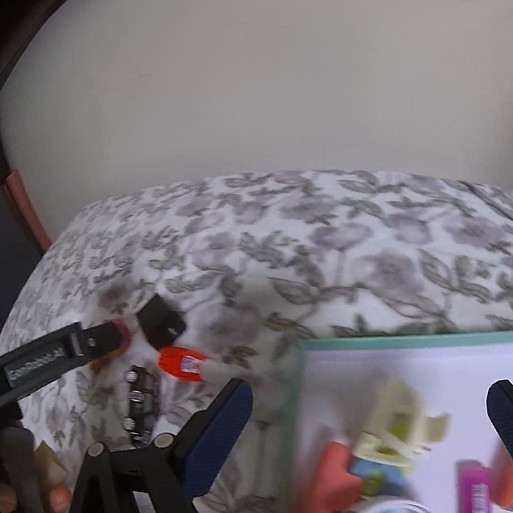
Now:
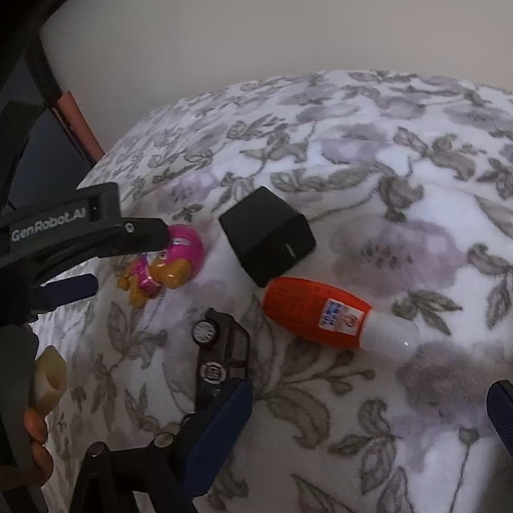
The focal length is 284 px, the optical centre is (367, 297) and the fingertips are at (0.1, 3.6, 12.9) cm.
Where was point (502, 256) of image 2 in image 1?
[287, 317]
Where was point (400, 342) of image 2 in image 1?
[223, 376]
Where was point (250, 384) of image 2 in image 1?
[157, 407]
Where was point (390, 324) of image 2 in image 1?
[219, 367]
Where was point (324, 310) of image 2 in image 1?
[182, 362]
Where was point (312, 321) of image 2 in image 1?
[179, 368]
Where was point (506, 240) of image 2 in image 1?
[291, 306]
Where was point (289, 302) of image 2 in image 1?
[169, 359]
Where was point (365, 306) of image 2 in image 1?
[206, 358]
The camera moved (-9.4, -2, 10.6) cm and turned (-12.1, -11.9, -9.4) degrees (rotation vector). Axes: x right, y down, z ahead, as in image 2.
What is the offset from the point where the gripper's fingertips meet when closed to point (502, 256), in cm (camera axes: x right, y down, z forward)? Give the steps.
Same point in image 1: (287, 317)
Lens distortion: too large to triangulate
Depth ≈ 14.8 cm
Right of the camera ≈ 7.7 cm
Down from the camera ≈ -2.4 cm
Offset = (right, down, depth) - fingertips = (7.7, -2.4, 14.8) - (0.1, 3.6, 12.9) = (7.6, -6.0, 1.9) cm
Between the fingers? no
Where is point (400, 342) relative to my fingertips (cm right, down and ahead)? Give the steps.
Same point in image 1: (223, 376)
Lens distortion: too large to triangulate
Depth ≈ 12.2 cm
Right of the camera = (x - centre x) · depth / focal length = (400 - 367) · 12.2 / 284 = 1.4 cm
Down from the camera = (y - centre y) · depth / focal length = (342 - 297) · 12.2 / 284 = 1.9 cm
Offset = (right, down, depth) - fingertips = (1.4, 1.9, 12.2) - (0.1, 3.6, 12.9) = (1.3, -1.7, -0.7) cm
Between the fingers? no
